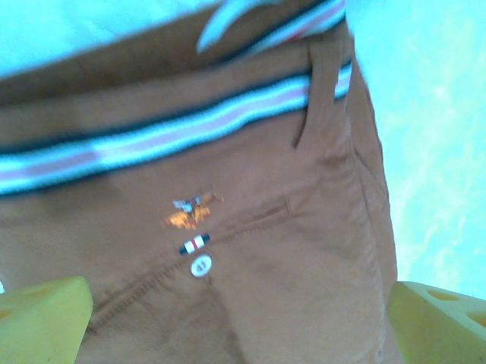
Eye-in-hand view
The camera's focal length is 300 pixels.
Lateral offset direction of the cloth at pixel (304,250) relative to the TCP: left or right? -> right
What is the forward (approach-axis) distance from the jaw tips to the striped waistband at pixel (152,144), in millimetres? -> about 90 mm
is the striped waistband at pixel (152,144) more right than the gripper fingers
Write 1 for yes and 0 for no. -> 0
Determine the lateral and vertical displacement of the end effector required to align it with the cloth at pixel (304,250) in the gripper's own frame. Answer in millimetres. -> right by 53 mm, down by 85 mm
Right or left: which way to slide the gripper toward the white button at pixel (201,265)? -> left
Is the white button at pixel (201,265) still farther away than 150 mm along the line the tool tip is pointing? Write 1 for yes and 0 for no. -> 0
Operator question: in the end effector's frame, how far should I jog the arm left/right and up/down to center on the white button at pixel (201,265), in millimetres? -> left by 27 mm, down by 73 mm
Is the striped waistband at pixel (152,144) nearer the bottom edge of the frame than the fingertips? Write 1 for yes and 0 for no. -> 0
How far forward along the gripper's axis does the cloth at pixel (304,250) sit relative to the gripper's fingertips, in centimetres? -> about 12.9 cm
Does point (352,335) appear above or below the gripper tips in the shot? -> below
